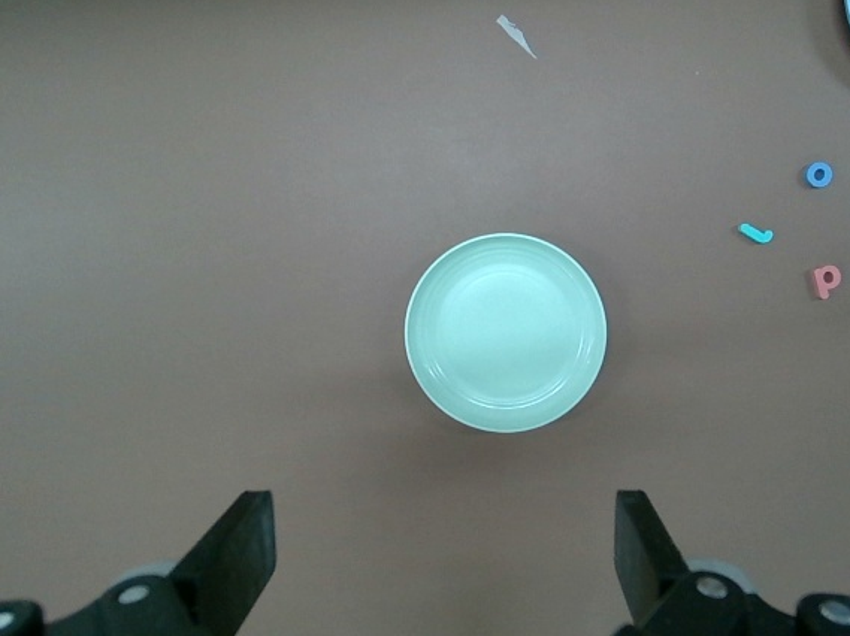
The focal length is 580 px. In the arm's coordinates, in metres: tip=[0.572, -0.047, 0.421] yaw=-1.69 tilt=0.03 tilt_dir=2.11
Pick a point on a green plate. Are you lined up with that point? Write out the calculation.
Green plate: pixel (505, 326)
Where the gripper would land: (484, 300)
Offset right in the picture ≈ 0.021 m
Offset up in the picture ≈ -0.027 m
Picture right, in the arm's axes = (cos(yaw), sin(yaw)) = (cos(-1.69), sin(-1.69)) = (-0.119, -0.993)
Picture up, in the arm's axes = (-sin(yaw), cos(yaw)) = (0.993, -0.119)
Move = offset right * picture right + offset up * picture up = 0.021 * (-0.119, -0.993) + (-0.027) * (0.993, -0.119) = (-0.029, -0.018) m
Goal = tip + move = (0.572, -0.047) + (-0.029, -0.018) = (0.543, -0.065) m
Distance to move = sqrt((-0.029)^2 + (-0.018)^2) = 0.034 m
Lined up (within 0.02 m)? 0.034 >= 0.02, so no
